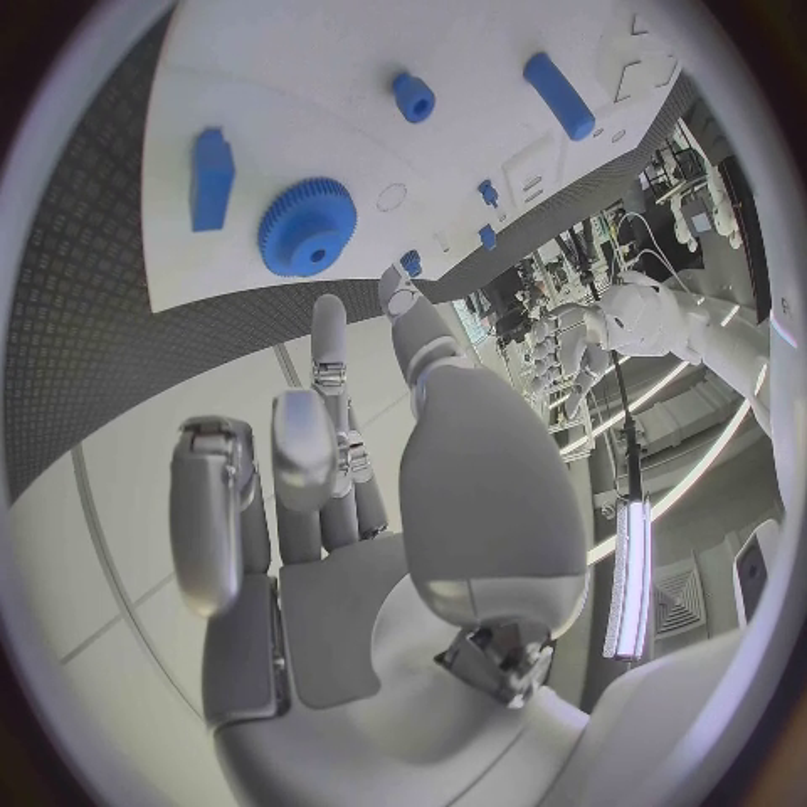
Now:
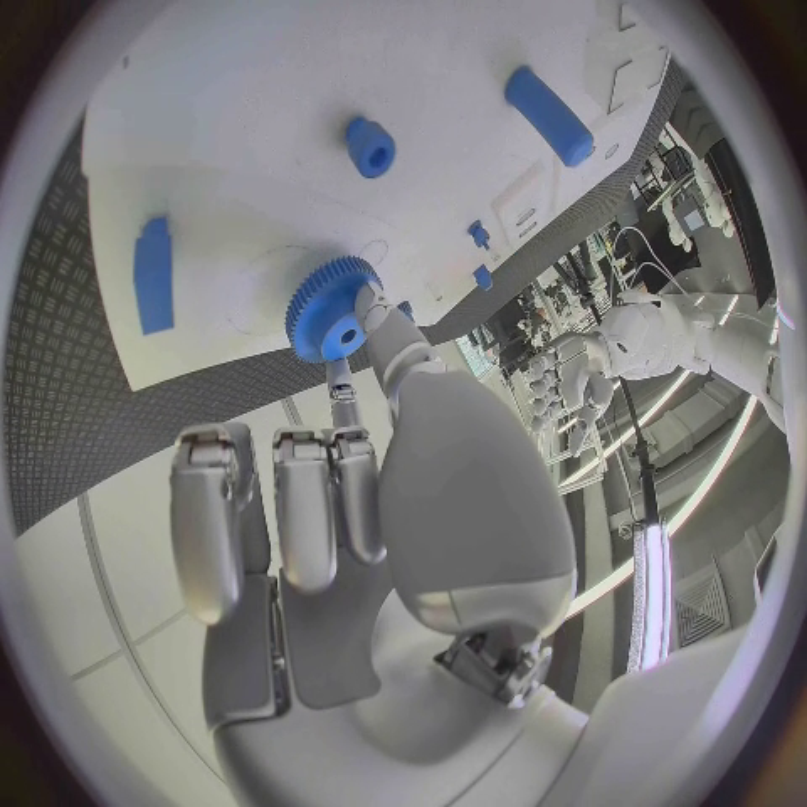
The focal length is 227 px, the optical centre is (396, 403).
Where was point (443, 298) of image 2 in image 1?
[449, 250]
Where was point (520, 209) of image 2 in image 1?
[528, 174]
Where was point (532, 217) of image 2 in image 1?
[538, 185]
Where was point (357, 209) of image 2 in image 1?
[387, 151]
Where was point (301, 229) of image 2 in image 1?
[338, 161]
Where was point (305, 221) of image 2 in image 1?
[342, 154]
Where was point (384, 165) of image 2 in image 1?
[423, 114]
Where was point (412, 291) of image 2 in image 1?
[422, 239]
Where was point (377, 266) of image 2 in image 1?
[394, 209]
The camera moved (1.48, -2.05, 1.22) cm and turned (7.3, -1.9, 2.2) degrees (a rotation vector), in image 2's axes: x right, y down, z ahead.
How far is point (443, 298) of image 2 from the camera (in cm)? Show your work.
In image 1: (449, 250)
Lens distortion: too large to triangulate
Depth ≈ 30.1 cm
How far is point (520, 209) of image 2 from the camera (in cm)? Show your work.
In image 1: (528, 174)
Lens distortion: too large to triangulate
Depth ≈ 16.5 cm
